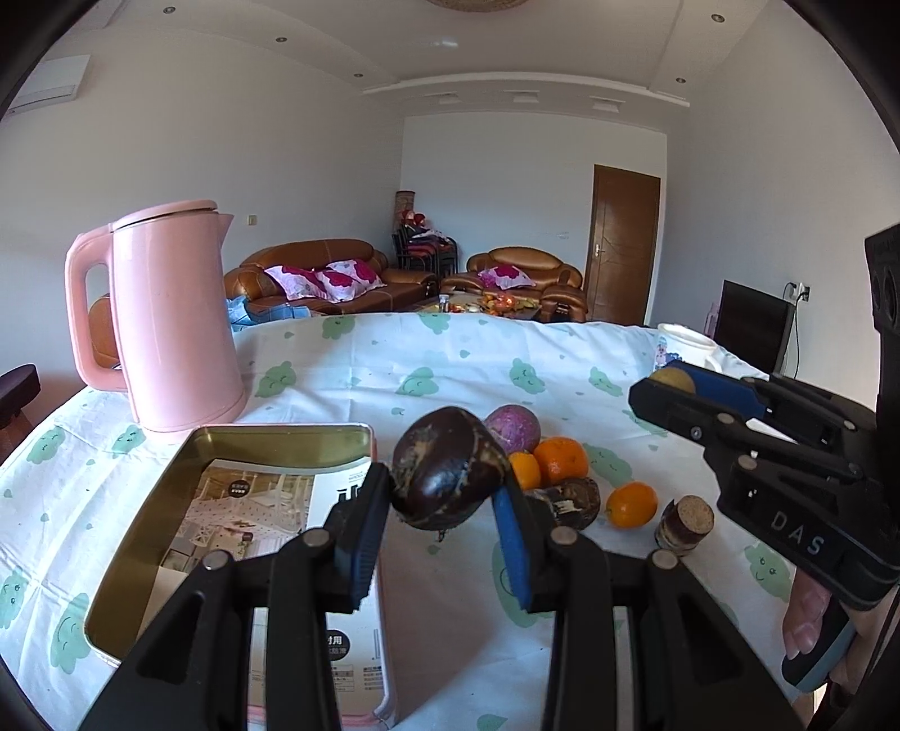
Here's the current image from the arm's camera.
Which way should the camera turn, right or left, for the tall pink kettle to still be visible after whatever is at the centre of the current view has left the frame?
Answer:
Left.
Were this image turned on its side clockwise, would the dark purple wrinkled fruit seen at x=448, y=465 be shown above or below the tall pink kettle?
Answer:
Below.
If the camera faces along -z, as in OpenGL, which would have the smaller z coordinate, the tall pink kettle or the dark purple wrinkled fruit seen at x=448, y=465?
Answer:
The tall pink kettle.
Suppose a laser rangefinder on the camera measures both. Which reflection returns later, the dark purple wrinkled fruit seen at x=448, y=465 or the tall pink kettle?
Answer:
The tall pink kettle.
